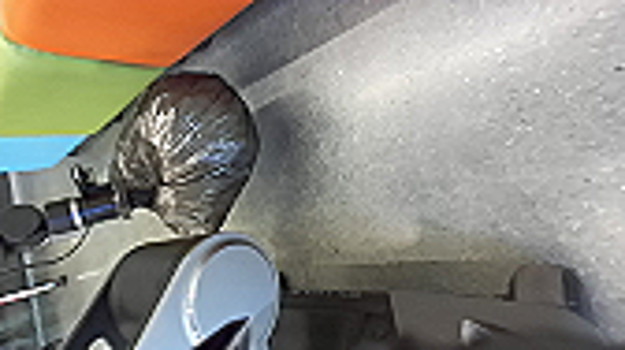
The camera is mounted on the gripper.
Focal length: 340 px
the floor seen at [418, 139] depth estimate: 59.6 centimeters
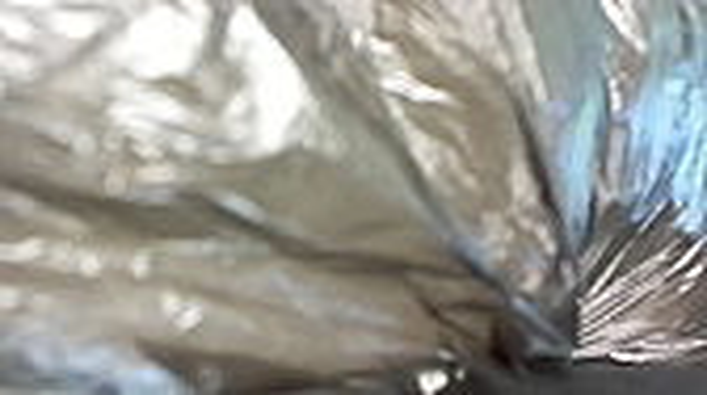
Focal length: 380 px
the surface at [56, 317] depth estimate: 11.7 centimeters
